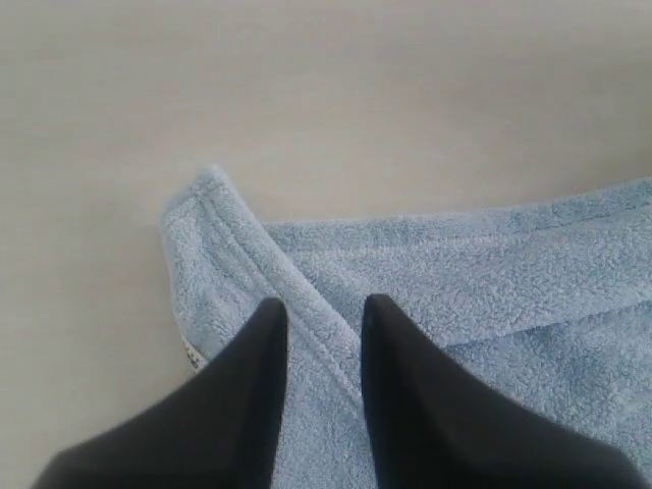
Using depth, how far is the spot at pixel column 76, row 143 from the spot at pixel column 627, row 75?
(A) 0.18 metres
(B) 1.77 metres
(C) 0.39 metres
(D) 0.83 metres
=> C
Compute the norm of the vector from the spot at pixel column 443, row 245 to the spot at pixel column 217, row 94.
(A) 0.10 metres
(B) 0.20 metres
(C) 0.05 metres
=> B
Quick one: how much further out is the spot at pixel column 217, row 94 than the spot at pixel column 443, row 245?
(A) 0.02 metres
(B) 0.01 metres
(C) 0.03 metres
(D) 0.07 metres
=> D
